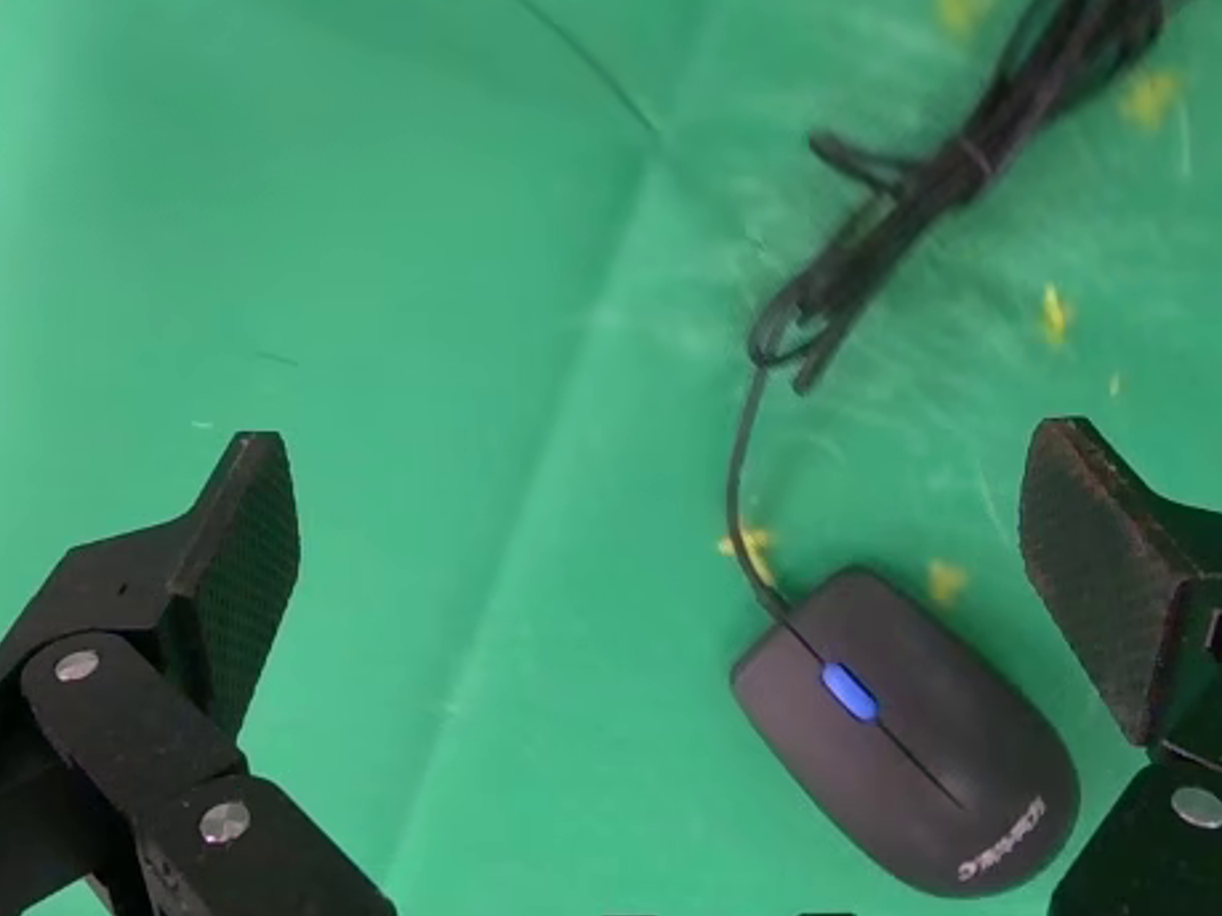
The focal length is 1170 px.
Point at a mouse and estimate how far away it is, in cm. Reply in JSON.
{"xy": [925, 752], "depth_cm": 30.4}
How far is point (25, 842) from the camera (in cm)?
9.8
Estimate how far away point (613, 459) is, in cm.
30.5
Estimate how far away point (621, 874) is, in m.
0.339
